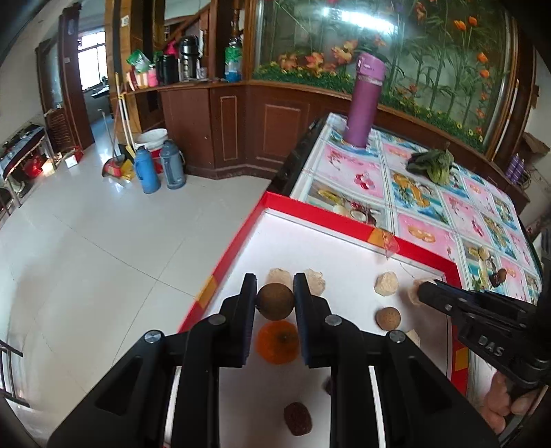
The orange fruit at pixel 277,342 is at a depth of 12.4 cm.
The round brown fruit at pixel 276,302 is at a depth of 10.6 cm.
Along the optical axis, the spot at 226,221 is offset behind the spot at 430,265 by 105.1 cm.
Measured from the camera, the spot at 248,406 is 11.0 cm away.
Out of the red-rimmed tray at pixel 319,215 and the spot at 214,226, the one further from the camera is the spot at 214,226.
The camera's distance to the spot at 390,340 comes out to 6.1 cm.
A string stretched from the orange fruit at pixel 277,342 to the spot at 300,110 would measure 130.3 cm.
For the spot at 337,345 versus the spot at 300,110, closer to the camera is the spot at 337,345.
